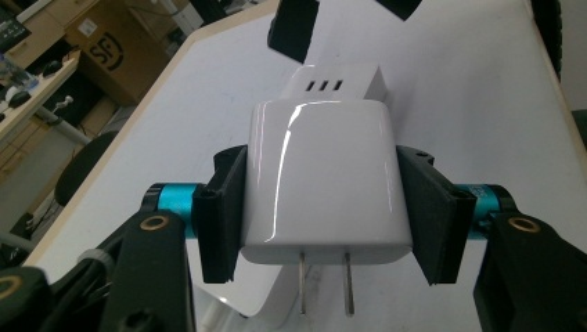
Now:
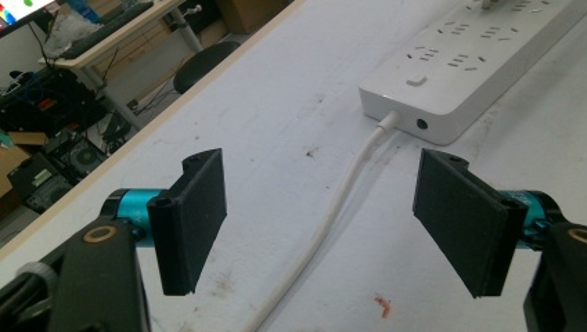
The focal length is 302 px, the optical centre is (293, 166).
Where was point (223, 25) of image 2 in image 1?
[110, 102]
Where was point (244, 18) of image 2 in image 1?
[129, 89]
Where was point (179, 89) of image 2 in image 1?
[60, 201]
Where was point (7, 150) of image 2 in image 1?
out of view
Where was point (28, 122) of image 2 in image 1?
out of view
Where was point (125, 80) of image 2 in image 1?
[2, 203]
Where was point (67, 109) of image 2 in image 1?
out of view
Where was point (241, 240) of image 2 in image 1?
out of view
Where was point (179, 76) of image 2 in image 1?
[60, 187]
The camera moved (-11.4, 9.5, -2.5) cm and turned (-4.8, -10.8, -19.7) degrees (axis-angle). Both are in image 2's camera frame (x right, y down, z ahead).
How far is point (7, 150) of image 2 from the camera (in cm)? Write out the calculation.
Same point in image 1: out of view, so can't triangulate
Estimated depth ~ 171.8 cm
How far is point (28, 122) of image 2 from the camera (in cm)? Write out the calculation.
Same point in image 1: out of view, so can't triangulate
Estimated depth ~ 196.2 cm
